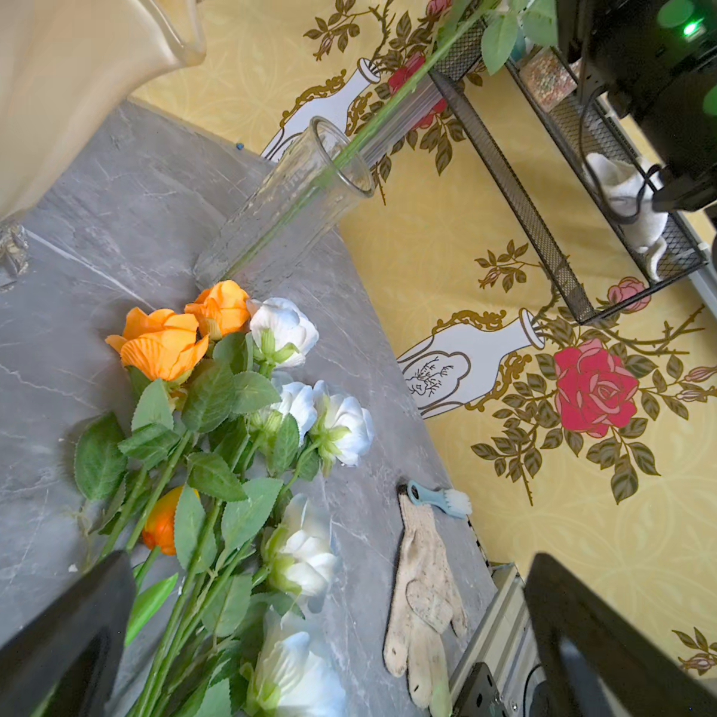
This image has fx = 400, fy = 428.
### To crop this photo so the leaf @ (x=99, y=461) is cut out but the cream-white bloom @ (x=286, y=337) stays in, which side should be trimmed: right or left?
left

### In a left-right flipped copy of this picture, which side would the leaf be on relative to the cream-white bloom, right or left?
right

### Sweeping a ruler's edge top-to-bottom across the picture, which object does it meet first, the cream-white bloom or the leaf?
the cream-white bloom

